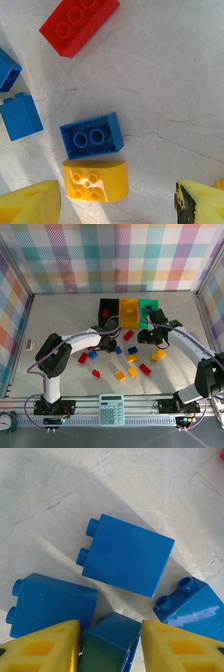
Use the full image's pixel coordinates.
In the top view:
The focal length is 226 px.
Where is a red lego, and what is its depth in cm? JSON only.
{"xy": [80, 13], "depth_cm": 18.2}
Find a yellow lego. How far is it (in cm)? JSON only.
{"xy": [95, 180], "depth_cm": 19.7}
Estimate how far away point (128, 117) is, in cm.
20.2
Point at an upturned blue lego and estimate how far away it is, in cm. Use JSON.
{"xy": [91, 135], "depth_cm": 19.1}
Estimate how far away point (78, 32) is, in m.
0.19
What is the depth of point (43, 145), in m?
0.23
